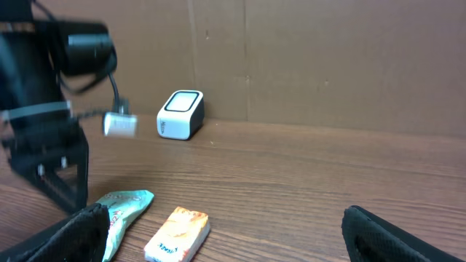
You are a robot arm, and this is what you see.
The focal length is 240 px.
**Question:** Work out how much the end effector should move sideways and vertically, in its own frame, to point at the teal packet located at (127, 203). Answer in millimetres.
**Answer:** 152 mm left / 167 mm down

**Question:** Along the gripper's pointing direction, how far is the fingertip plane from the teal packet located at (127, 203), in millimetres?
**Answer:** Roughly 193 mm

